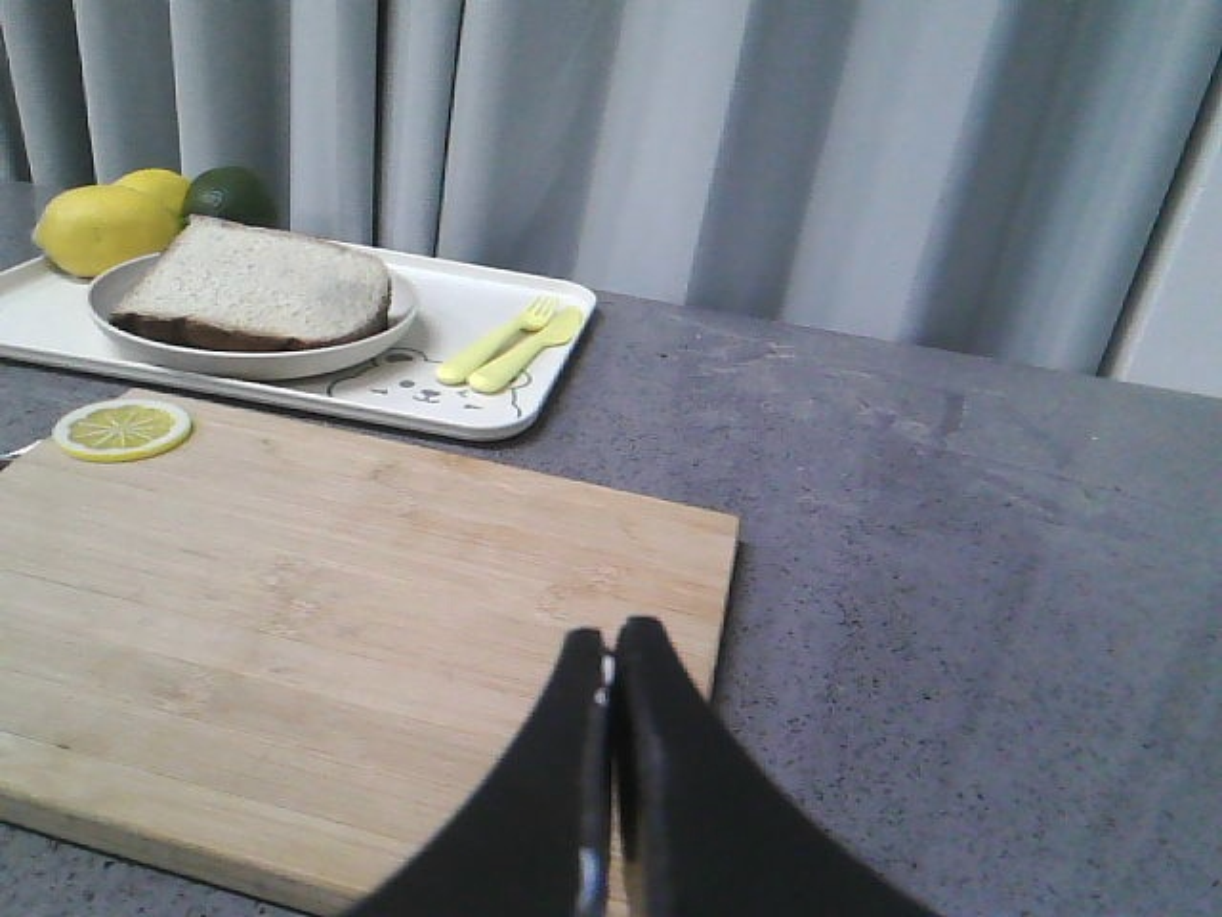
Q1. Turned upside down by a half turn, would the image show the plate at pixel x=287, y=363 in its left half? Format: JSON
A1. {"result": "no"}

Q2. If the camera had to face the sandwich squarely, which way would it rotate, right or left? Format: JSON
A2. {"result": "left"}

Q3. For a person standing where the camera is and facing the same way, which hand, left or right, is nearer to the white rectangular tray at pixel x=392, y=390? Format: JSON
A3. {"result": "left"}

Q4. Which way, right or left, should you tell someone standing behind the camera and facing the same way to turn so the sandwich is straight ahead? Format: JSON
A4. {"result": "left"}

